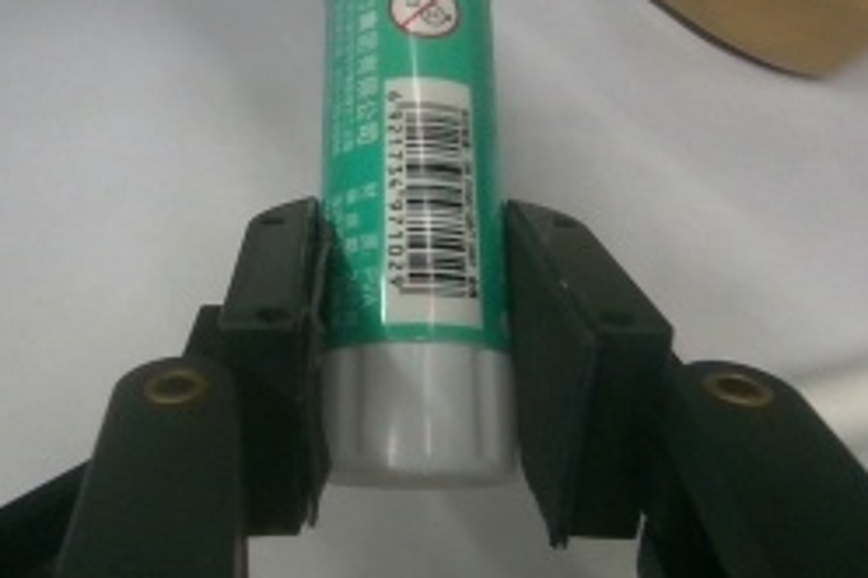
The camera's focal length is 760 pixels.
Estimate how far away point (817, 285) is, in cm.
15.9
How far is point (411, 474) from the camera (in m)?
0.074
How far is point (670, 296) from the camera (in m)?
0.159
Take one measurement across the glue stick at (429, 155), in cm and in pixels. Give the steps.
True size ≈ 1.9 cm
Edge pixels: (323, 155), (495, 155)
Apparent size = 495 − 323 = 172 px
